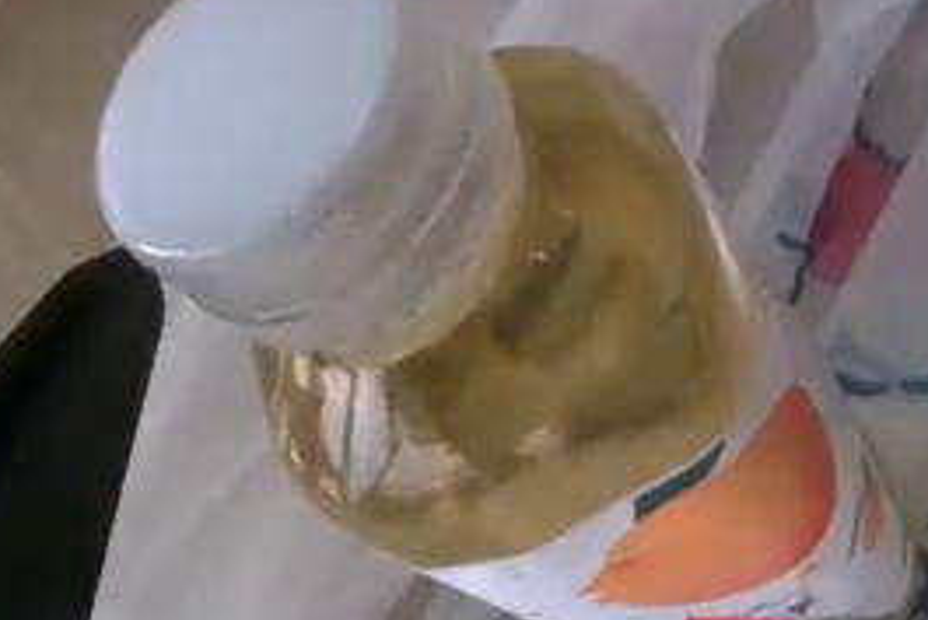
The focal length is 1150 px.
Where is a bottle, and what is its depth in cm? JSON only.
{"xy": [558, 418], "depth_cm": 12.8}
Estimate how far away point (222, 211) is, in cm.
10.4
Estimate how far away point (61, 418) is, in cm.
9.6
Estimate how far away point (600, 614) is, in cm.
16.2
